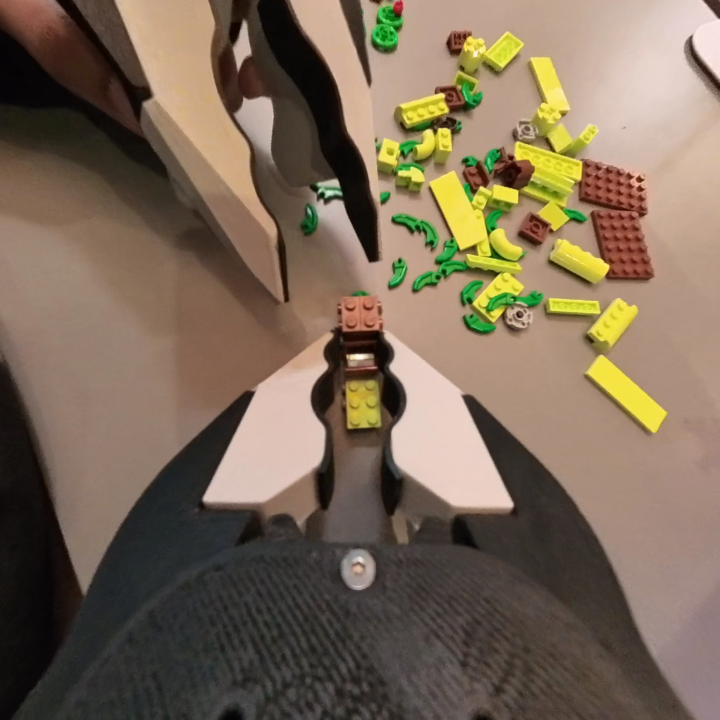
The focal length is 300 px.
When pixel (336, 91) and pixel (419, 405) are compared by camera distance, the farther is pixel (336, 91).
In this image, the depth of pixel (431, 57) is roughly 214 mm.
Weighing pixel (316, 65) against pixel (515, 124) for camera distance, the nearer is pixel (316, 65).
From where the picture was taken, pixel (8, 522) is about 112 mm away.
Relative to the camera, pixel (22, 456) sits at a depth of 119 mm.
